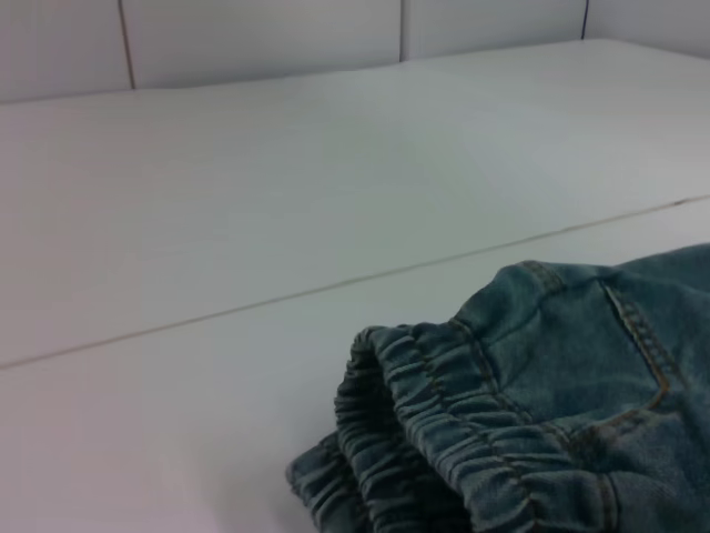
Of the surface at (34,499) and the surface at (533,69), the one with the larger depth is the surface at (533,69).
Judging by eye, the surface at (566,33) is 1198 mm from the camera.
Of the surface at (104,267) and the surface at (217,51), the shallower in depth is the surface at (104,267).
The range from the camera to the surface at (111,158) is 658 mm.
